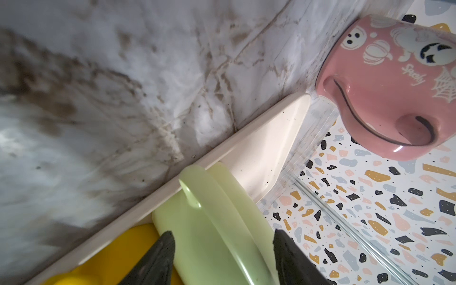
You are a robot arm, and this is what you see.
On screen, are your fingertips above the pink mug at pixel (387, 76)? No
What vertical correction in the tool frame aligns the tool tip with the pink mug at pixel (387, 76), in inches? 3.1 inches up
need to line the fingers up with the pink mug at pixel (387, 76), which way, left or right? Right
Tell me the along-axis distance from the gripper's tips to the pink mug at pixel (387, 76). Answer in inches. 3.5 inches
